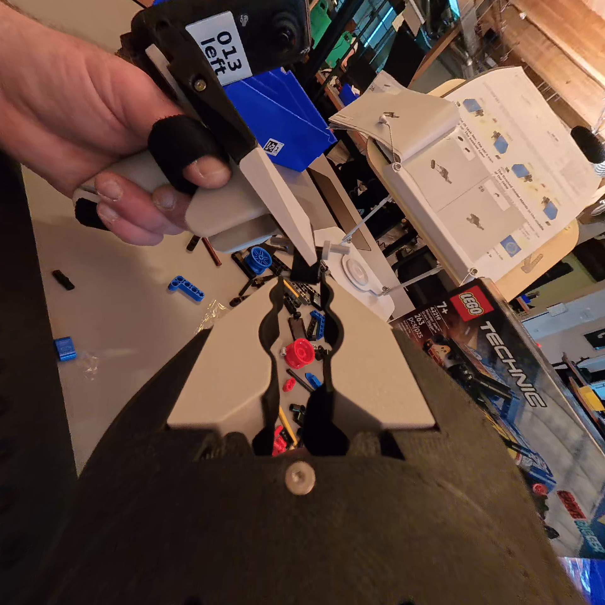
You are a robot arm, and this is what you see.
* **measured depth of the blue hub at (x=258, y=260):** 31.8 centimeters.
* **the blue bin at (x=278, y=117) camera depth:** 42.2 centimeters.
* **closer: the blue L-beam at (x=186, y=288) or the instruction booklet at (x=458, y=183):** The blue L-beam.
